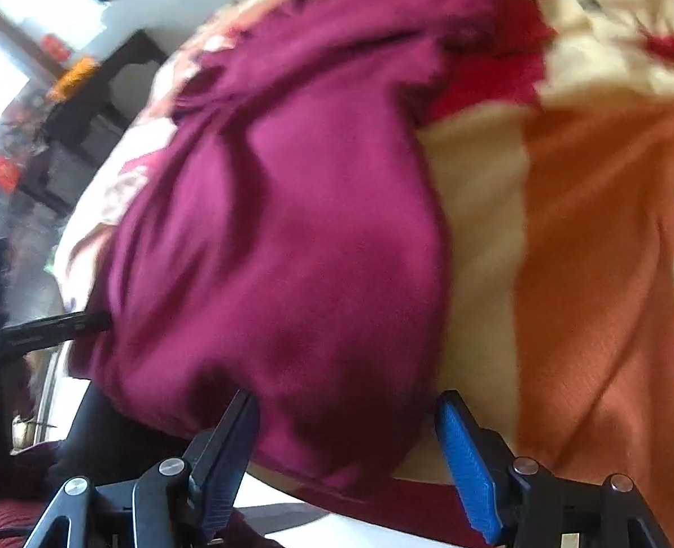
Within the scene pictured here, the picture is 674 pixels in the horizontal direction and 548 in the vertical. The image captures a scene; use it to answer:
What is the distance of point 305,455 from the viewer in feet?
0.403

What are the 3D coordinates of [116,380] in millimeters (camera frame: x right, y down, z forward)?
(-155, 70, 200)

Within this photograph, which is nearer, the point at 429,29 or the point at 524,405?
the point at 524,405

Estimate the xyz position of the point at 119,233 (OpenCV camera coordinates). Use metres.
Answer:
(-0.228, -0.048, 0.314)

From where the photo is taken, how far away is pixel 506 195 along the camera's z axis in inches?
5.09

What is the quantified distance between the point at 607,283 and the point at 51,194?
253.9 centimetres

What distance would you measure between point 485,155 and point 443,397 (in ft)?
0.348

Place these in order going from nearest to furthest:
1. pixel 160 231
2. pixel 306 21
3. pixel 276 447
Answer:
1. pixel 276 447
2. pixel 160 231
3. pixel 306 21

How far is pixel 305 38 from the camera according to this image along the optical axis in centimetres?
30.1

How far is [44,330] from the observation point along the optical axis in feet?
0.655

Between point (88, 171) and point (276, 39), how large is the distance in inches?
59.03

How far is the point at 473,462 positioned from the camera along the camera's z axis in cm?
7.5

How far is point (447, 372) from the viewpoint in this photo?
4.62 inches

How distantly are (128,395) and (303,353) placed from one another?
5.80 inches

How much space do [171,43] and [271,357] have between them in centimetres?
212.8

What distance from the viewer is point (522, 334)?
0.110 metres

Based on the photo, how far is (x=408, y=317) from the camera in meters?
0.118

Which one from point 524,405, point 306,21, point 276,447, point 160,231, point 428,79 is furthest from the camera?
point 306,21

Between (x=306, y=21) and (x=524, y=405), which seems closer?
(x=524, y=405)

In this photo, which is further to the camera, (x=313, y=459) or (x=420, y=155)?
(x=420, y=155)

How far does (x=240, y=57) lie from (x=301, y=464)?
1.426 ft

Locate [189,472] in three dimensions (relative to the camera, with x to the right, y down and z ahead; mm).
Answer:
(-37, 48, 70)

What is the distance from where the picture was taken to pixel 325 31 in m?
0.286
